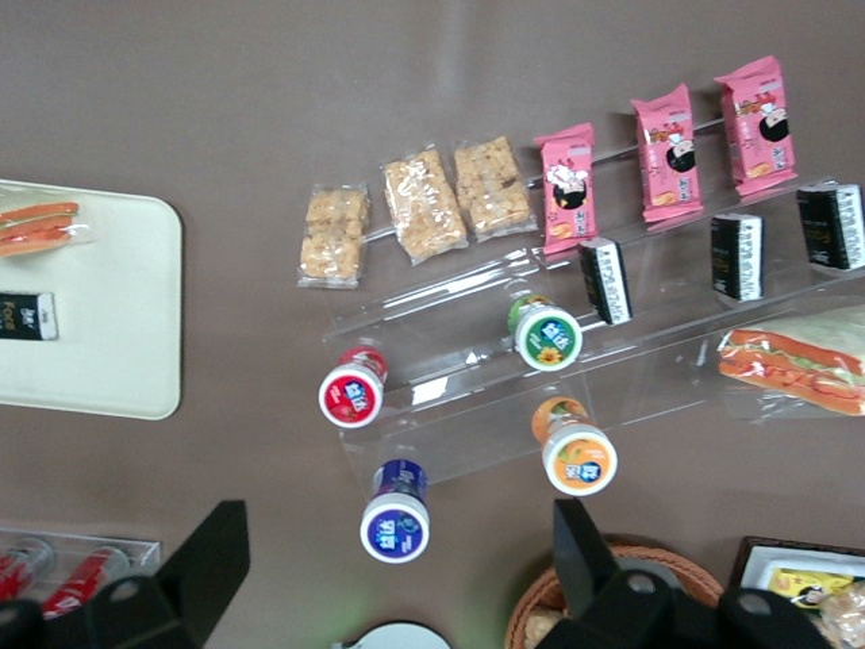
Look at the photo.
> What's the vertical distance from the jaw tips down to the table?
0.460 metres
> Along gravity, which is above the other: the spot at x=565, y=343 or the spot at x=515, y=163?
The spot at x=565, y=343
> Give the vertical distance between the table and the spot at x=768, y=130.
0.063 metres
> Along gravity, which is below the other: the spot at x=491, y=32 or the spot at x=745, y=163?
The spot at x=491, y=32
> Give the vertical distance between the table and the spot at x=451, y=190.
0.034 metres
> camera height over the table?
0.600 metres
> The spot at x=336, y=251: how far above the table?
0.051 metres
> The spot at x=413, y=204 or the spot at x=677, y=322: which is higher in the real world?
The spot at x=413, y=204
